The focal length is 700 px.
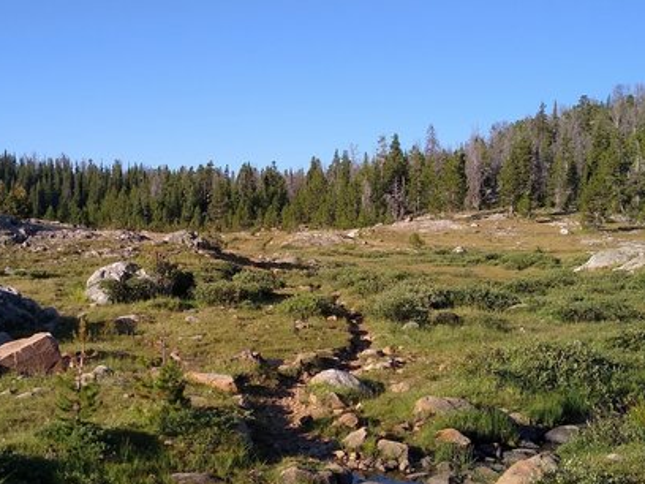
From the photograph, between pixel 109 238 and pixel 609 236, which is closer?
pixel 109 238

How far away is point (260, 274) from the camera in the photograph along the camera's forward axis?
34.1 m

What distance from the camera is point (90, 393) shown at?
1242 cm

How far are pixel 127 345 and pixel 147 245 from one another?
24.9m

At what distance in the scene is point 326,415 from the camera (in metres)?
14.6

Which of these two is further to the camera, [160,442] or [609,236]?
[609,236]

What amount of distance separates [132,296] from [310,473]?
17.0 m

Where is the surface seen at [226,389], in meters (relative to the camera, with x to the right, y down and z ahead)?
(-2.15, 3.29, 15.54)

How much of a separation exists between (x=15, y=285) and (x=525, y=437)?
22.8 m

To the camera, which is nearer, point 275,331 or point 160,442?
point 160,442

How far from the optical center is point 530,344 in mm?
19218

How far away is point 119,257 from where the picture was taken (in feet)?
125

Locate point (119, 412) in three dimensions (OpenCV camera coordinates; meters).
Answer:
(-3.86, 3.22, 13.04)

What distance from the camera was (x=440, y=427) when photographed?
13.6m

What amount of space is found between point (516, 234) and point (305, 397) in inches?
2620

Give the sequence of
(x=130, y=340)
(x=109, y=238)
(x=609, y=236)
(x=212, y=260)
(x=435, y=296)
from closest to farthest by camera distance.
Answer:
(x=130, y=340) < (x=435, y=296) < (x=212, y=260) < (x=109, y=238) < (x=609, y=236)

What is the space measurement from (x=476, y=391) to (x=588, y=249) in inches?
2153

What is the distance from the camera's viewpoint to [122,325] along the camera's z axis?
21779mm

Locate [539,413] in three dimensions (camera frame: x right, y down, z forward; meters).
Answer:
(4.36, 3.49, 14.83)

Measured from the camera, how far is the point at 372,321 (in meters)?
25.1

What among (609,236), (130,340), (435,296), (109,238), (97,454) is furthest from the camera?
(609,236)

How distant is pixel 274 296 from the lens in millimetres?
29586

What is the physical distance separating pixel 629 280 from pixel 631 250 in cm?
1741
